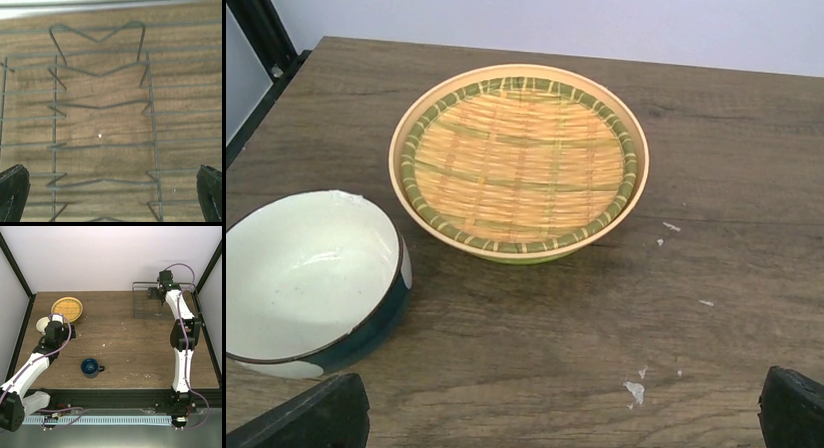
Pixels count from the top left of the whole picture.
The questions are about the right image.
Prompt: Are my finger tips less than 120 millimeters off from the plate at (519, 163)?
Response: No.

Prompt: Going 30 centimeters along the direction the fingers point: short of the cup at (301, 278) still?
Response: No.

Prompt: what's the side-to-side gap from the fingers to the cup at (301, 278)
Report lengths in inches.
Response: 7.1 inches left.

